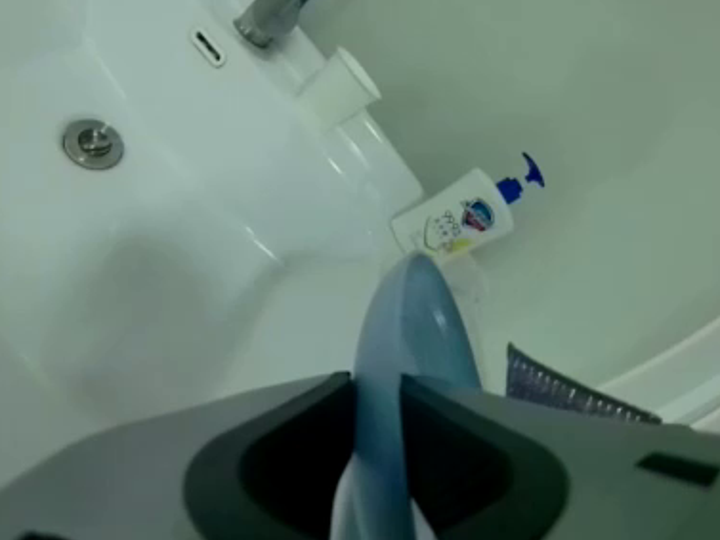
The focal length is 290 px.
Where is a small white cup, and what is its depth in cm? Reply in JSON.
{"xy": [340, 90], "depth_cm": 28.3}
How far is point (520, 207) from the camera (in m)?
0.543
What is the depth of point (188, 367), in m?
0.211
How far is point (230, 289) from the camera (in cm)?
27.7
